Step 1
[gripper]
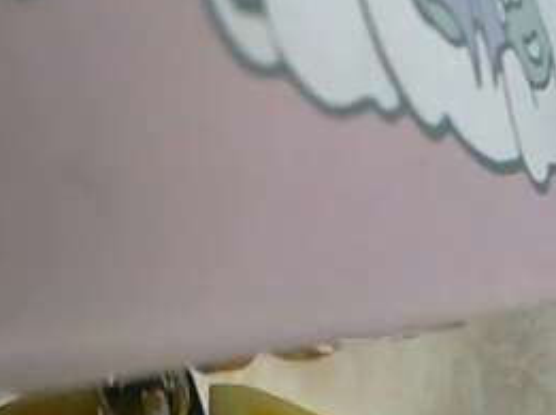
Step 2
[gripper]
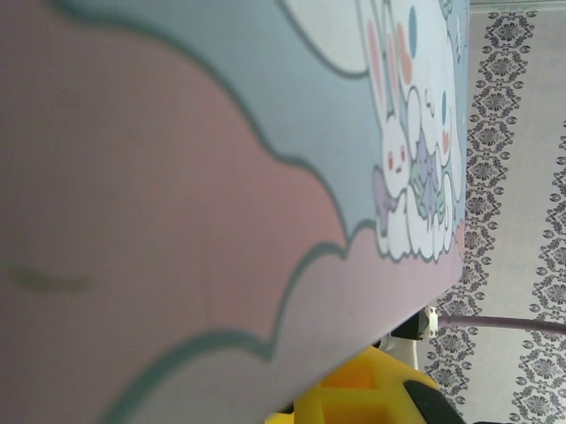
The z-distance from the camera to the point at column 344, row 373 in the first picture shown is 9.0 in.
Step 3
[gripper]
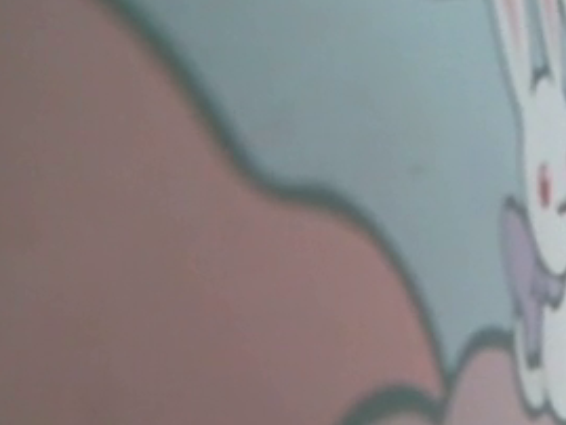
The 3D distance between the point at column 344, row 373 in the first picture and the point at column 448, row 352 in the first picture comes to 3.7 in.
